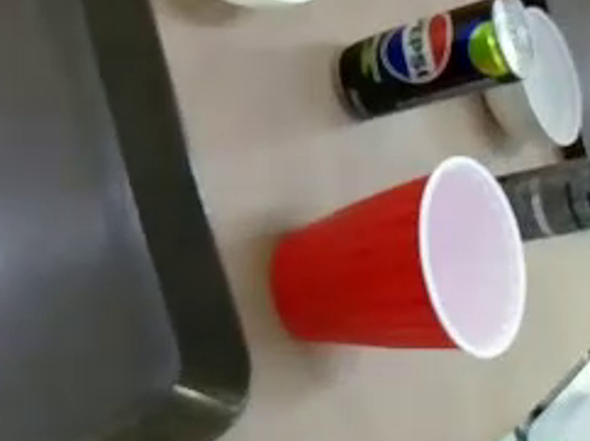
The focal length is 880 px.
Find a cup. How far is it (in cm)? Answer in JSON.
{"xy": [413, 266], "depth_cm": 38.9}
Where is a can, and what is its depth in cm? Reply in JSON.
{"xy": [474, 47], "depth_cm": 47.5}
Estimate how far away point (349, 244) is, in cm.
42.3
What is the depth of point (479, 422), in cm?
59.9
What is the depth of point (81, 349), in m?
0.348
